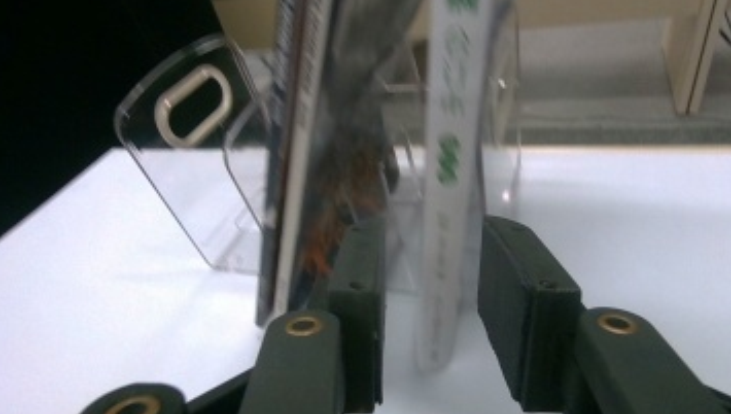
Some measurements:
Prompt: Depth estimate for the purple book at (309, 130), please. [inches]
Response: I'd say 7.2 inches.

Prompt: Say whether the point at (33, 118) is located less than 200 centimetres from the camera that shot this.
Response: Yes.

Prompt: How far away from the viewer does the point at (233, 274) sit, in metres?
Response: Roughly 0.375 metres.

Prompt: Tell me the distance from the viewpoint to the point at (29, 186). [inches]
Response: Its depth is about 51.3 inches.

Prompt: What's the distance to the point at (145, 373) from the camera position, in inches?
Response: Somewhere near 12.6 inches.

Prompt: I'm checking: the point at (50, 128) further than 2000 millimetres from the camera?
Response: No.

